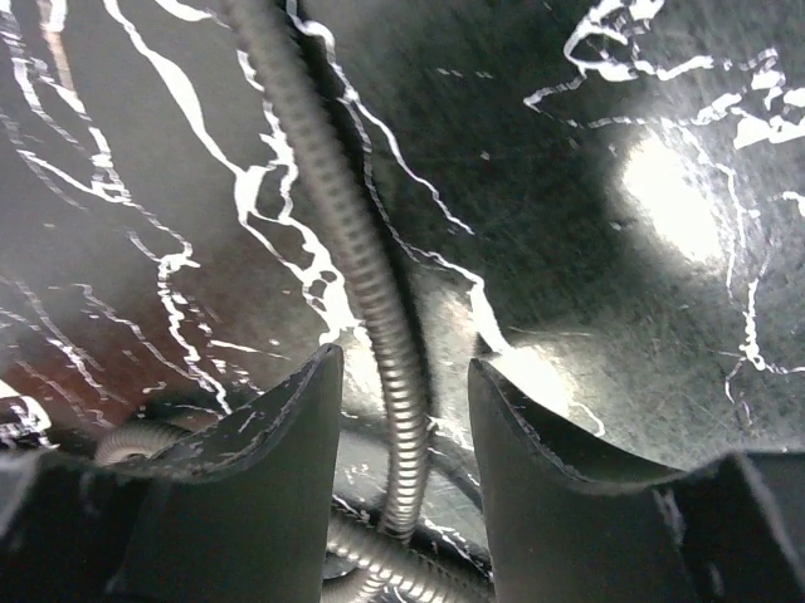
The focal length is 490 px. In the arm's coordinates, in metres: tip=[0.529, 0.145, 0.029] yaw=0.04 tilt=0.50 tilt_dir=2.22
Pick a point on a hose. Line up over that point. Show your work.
Hose: at (258, 21)
Spot straight below the gripper: (407, 359)
Error right in the image ≈ -0.037 m
Error up in the image ≈ 0.094 m
Image right, in the arm's axes = (cos(yaw), sin(yaw)) = (cos(0.04), sin(0.04)) = (0.999, 0.040)
Image up, in the arm's axes = (-sin(yaw), cos(yaw)) = (-0.040, 0.999)
Move = error right · image right + error up · image up = -0.037 · (0.999, 0.040) + 0.094 · (-0.040, 0.999) = (-0.041, 0.092) m
Target = tip + move = (0.529, 0.145) + (-0.041, 0.092) = (0.488, 0.237) m
Distance to move = √((-0.041)² + 0.092²) = 0.101 m
Lined up before moving (within 0.02 m)? 0.101 ≥ 0.02, so no
